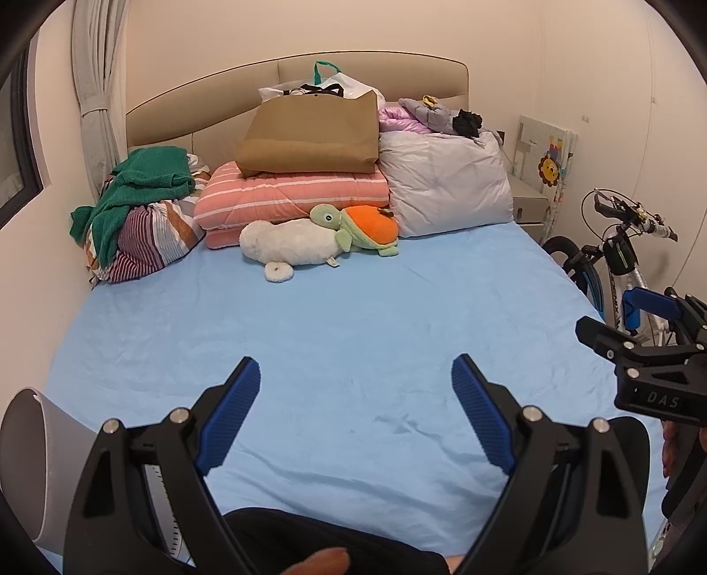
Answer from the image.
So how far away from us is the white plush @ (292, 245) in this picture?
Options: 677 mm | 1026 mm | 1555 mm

677 mm

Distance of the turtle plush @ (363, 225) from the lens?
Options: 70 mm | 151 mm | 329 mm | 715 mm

715 mm

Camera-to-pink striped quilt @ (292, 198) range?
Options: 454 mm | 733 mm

733 mm

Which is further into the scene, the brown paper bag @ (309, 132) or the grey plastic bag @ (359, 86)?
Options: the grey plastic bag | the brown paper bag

the grey plastic bag

